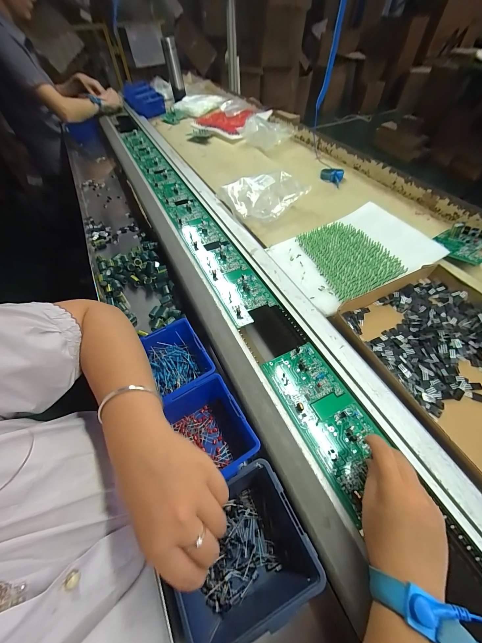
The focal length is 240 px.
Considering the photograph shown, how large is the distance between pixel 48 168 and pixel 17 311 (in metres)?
1.49

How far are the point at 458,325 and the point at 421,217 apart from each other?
316 millimetres

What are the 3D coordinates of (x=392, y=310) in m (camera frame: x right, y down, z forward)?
(0.271, -0.019, 0.437)

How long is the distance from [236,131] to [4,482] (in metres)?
1.13

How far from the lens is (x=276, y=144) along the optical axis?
2.931 feet

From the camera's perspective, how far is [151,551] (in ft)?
0.54

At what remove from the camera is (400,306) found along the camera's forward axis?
1.425 feet

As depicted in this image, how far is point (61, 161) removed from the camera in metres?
1.17

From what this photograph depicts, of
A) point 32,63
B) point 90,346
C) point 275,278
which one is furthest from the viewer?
point 32,63

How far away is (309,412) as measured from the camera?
337 mm

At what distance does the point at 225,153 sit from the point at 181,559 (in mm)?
1077

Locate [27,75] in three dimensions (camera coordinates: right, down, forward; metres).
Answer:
(-0.846, -0.974, 0.966)

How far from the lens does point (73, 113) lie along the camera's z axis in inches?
45.73

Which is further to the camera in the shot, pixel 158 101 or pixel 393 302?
pixel 158 101

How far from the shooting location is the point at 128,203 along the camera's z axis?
0.81 m

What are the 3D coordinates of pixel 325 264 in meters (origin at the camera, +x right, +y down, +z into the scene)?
(0.173, -0.117, 0.504)

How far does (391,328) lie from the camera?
415 mm

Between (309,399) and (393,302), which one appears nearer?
(309,399)

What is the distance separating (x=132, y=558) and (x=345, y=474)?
236mm

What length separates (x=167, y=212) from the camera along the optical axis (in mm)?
665

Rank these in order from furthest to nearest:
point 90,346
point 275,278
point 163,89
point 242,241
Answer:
point 163,89
point 242,241
point 275,278
point 90,346

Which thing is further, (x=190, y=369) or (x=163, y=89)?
(x=163, y=89)

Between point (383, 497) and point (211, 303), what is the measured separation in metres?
0.35
